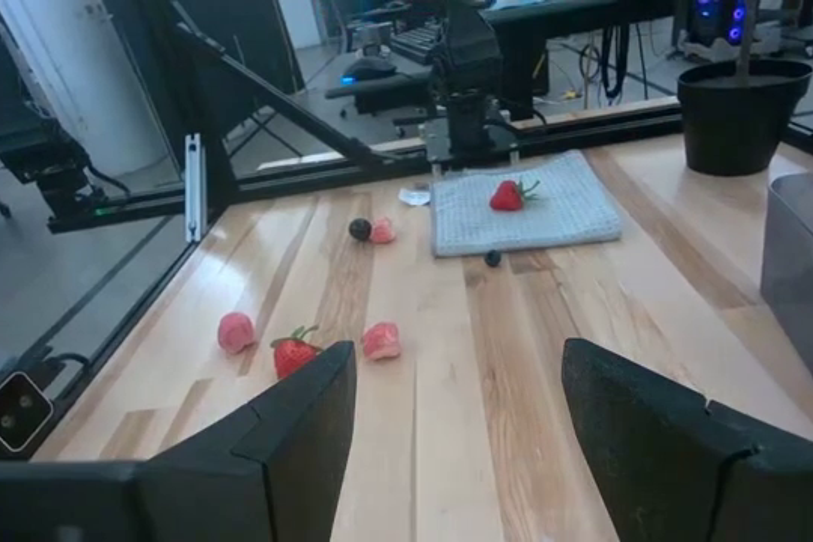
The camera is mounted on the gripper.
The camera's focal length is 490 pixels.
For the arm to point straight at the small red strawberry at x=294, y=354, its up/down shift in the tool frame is 0.12 m down.
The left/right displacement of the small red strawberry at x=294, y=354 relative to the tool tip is 0.10 m left.
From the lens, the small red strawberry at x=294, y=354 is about 0.35 m away.
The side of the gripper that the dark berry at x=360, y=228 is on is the left.
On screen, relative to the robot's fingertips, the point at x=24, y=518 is lower.
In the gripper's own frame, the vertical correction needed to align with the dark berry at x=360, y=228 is 0.09 m down.
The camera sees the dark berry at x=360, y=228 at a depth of 0.53 m.
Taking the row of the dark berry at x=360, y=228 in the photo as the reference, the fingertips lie below it.
